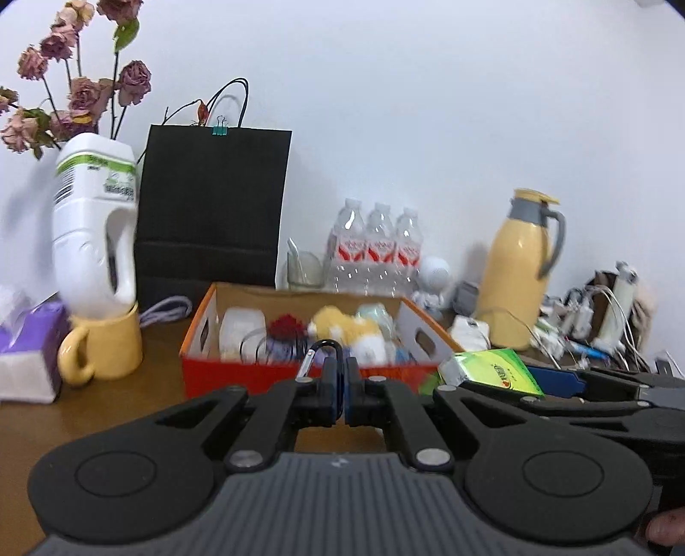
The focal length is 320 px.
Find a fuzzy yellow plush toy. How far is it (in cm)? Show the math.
Position in the image: (358, 332)
Edge pixels: (316, 313), (387, 355)
Apparent size = sqrt((387 - 316)**2 + (355 - 313)**2) = 82 px
Actual size ~ 11.3 cm
Distance = focal length * actual size / apparent size = 320 * 11.3 / 82 = 44.1 cm
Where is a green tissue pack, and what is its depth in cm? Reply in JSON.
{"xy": [493, 367], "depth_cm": 17.5}
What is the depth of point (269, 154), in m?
0.47
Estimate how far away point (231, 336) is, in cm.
40.4
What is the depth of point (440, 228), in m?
0.69
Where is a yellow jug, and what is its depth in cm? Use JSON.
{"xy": [519, 263], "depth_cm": 52.7}
